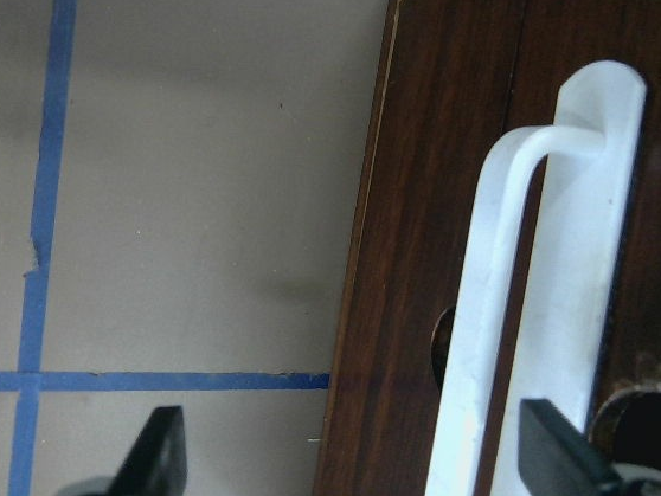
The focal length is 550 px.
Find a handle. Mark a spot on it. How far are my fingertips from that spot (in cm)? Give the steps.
Where the fingertips would meet: at (348, 415), depth ≈ 16.0 cm
Handle: at (592, 136), depth ≈ 15.6 cm
Ahead = object depth − fingertip depth = 15.6 − 16.0 = -0.4 cm
Right of the fingertips ≈ 7.0 cm
Down from the fingertips ≈ -8.1 cm
Straight-line distance = √(ahead² + right² + down²) = √((-0.4)² + 7.0² + (-8.1)²) = 10.7 cm
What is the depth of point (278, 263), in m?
0.31
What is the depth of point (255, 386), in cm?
31.0
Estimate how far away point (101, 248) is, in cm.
27.3
